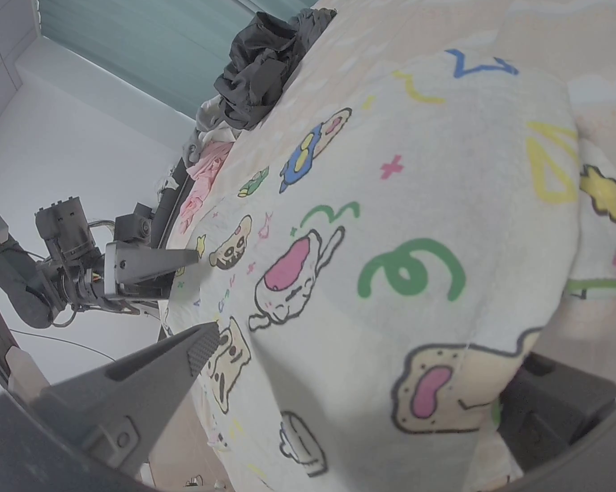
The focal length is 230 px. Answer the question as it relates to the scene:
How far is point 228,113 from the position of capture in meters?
0.454

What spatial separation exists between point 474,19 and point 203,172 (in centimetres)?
68.6

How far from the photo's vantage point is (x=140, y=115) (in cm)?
189.2

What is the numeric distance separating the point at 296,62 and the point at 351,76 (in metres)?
0.324

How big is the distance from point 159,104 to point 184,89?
0.468 m

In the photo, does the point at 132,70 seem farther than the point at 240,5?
Yes

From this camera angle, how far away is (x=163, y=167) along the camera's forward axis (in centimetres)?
217.1

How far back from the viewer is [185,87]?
1777 millimetres

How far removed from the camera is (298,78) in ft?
1.212

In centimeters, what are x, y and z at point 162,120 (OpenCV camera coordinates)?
(-160.7, -129.5, 204.5)

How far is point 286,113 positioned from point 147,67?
2.401 m

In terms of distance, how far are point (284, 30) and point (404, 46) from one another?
0.409 m

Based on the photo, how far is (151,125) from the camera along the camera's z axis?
198.2 centimetres

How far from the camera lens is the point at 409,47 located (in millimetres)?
145

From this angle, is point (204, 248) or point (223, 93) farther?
point (223, 93)

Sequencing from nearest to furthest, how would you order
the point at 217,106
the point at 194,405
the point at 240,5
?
the point at 194,405
the point at 217,106
the point at 240,5

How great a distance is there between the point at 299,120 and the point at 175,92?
2.471m

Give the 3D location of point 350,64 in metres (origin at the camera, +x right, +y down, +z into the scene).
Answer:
(0.049, -0.213, 0.220)

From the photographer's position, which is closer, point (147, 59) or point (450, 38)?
point (450, 38)

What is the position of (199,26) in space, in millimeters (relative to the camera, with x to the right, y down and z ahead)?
(-830, -1544, 1130)

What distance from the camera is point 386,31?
18.3cm

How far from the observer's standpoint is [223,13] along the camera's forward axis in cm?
103.0

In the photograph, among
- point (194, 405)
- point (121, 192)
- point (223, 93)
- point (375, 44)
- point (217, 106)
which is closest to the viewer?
point (375, 44)
